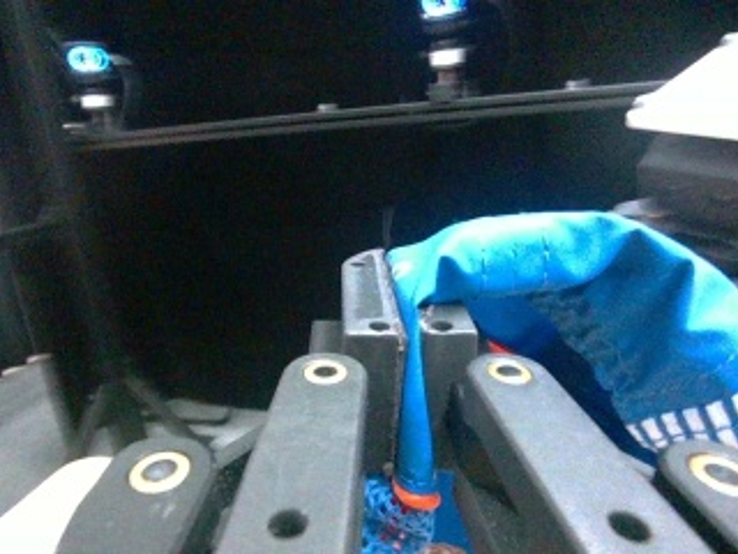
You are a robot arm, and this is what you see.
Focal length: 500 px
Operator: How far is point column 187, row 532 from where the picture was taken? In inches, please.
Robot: 1.9 inches.
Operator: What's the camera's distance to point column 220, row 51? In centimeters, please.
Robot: 118.1 centimeters.
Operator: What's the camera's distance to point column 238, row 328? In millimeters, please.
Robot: 1410 millimeters.
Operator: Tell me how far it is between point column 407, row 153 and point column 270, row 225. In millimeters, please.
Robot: 396 millimeters.
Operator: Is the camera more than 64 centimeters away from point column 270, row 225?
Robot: Yes.
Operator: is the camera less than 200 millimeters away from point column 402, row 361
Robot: Yes.
